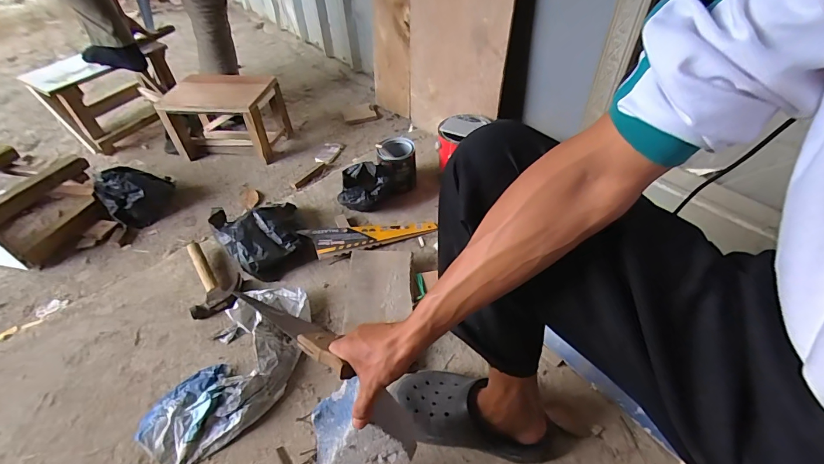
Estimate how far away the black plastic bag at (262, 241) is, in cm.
96.9
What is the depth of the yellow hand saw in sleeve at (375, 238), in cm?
99.7
